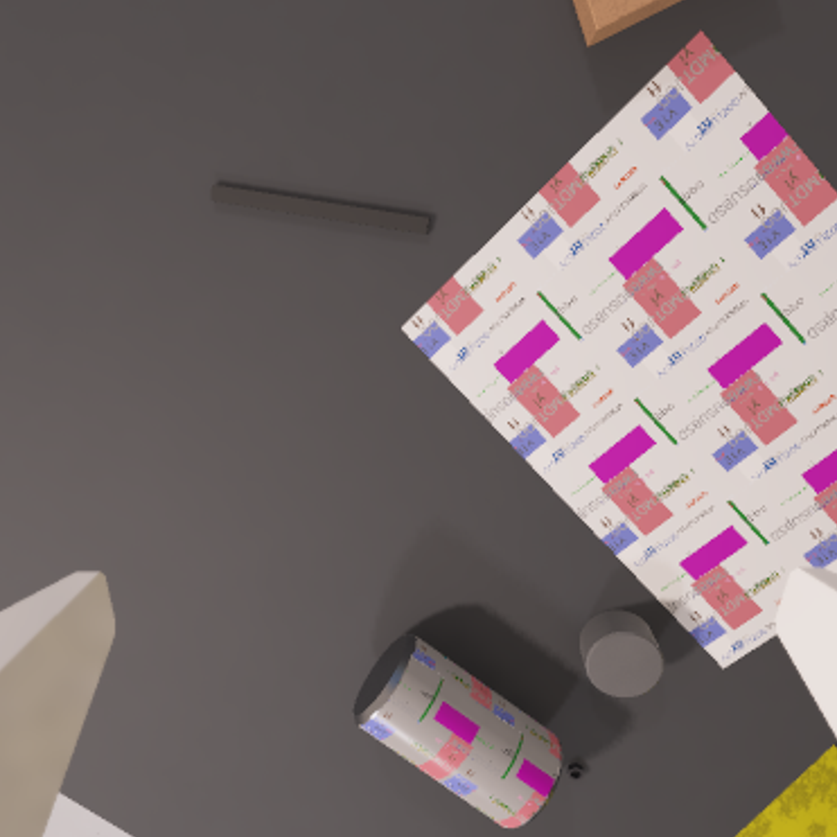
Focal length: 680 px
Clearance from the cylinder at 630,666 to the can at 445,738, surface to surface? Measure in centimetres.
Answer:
4.4 cm
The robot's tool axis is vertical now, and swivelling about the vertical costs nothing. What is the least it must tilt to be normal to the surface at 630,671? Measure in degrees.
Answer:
0°
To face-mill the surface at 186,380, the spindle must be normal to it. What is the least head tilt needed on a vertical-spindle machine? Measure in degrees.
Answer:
0°
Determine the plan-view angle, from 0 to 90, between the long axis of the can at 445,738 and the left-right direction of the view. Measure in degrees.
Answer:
36°
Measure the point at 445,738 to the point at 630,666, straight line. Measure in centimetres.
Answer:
12.0 cm
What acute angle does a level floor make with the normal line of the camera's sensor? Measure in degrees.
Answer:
77°
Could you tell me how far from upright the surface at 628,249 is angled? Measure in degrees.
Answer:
90°
